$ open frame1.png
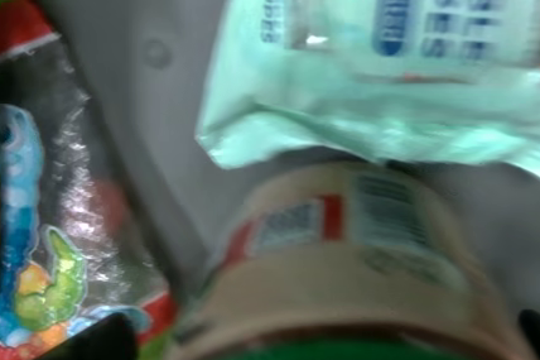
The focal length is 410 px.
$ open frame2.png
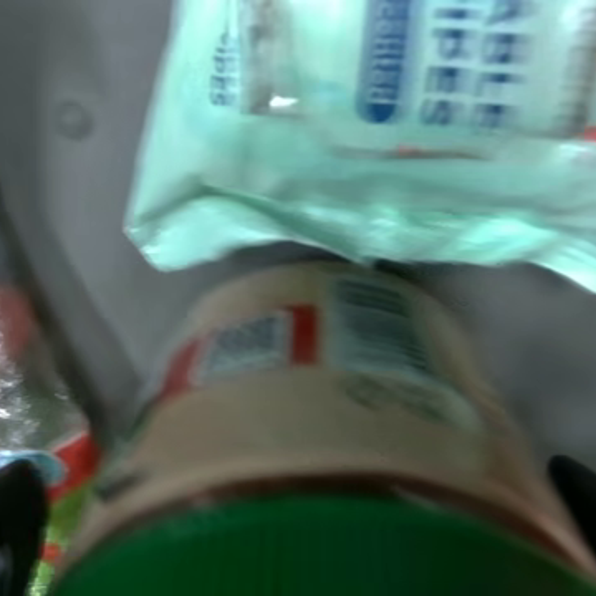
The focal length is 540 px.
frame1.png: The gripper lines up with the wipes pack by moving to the right.
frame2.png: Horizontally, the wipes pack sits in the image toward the right.
